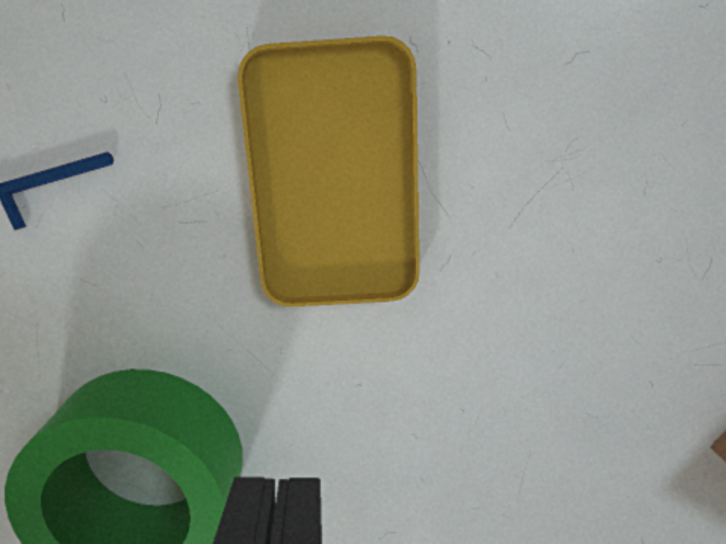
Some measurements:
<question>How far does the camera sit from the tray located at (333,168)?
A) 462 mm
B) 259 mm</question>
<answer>B) 259 mm</answer>
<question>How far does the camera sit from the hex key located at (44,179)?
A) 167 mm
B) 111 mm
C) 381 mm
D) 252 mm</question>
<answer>D) 252 mm</answer>
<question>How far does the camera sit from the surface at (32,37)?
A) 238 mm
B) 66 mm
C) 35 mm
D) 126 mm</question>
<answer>A) 238 mm</answer>
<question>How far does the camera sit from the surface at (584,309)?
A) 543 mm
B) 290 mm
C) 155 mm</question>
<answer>B) 290 mm</answer>
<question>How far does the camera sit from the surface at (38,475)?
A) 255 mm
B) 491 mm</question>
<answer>A) 255 mm</answer>
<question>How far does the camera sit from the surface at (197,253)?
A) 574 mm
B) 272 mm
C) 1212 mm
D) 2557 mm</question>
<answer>B) 272 mm</answer>
